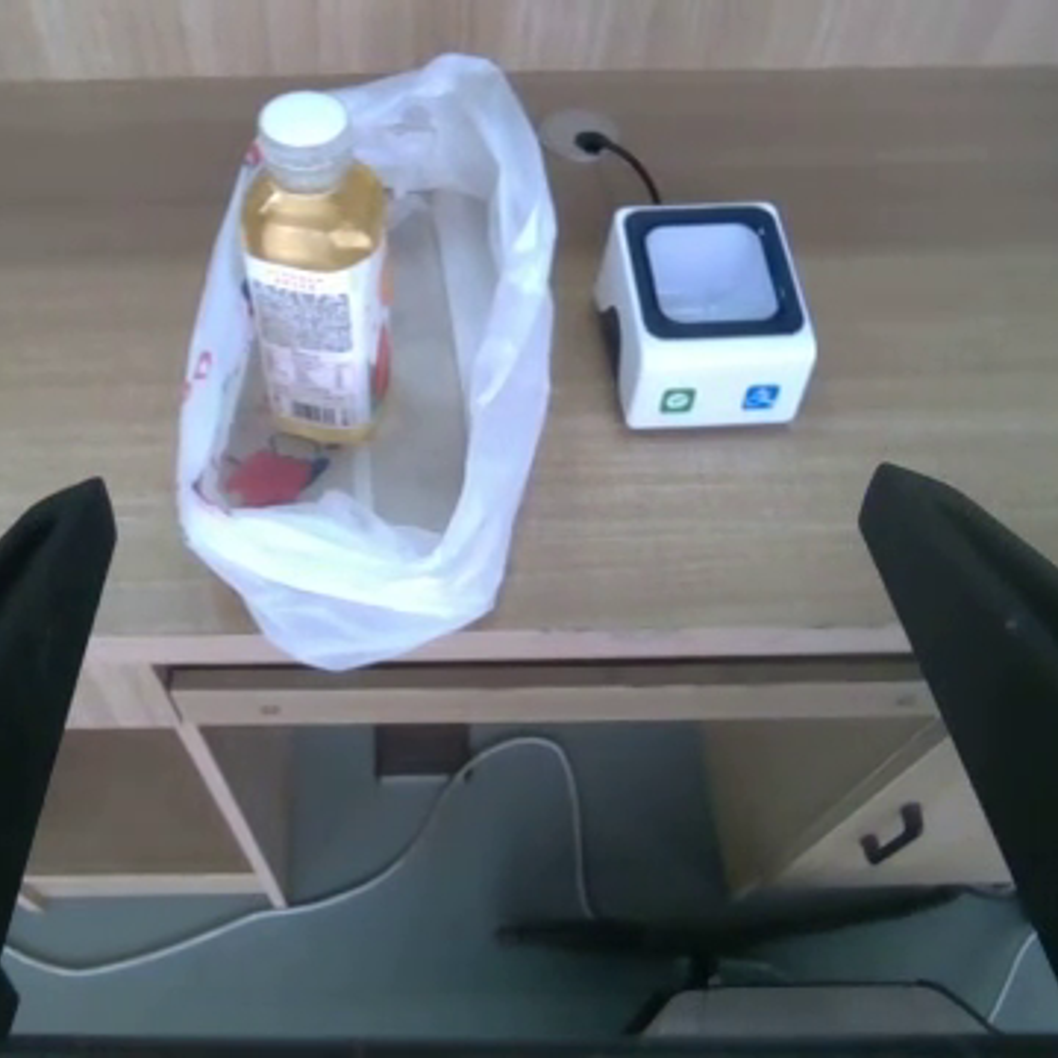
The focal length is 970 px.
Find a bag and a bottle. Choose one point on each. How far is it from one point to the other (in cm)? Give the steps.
Bag: at (365, 562), depth ~ 37.1 cm
Bottle: at (312, 201), depth ~ 38.9 cm
Difference in the image plane ~ 14.7 cm
Depth difference = 38.9 - 37.1 = 1.8 cm
Distance = sqrt(difference in the image plane**2 + depth difference**2) = sqrt(14.7**2 + 1.8**2) = 14.8 cm
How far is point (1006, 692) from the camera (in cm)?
9.8
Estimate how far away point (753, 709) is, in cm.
54.7
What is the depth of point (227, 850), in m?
0.96
